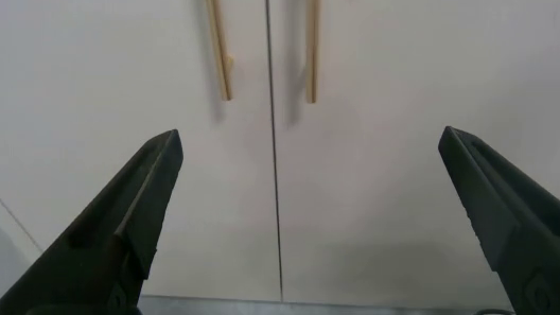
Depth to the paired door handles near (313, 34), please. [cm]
27.6 centimeters
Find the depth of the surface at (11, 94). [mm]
337 millimeters
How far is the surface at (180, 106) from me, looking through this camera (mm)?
340 millimeters
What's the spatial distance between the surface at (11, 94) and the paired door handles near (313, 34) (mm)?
298 millimeters
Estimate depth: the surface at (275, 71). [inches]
12.2 inches
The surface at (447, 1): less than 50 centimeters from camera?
Yep
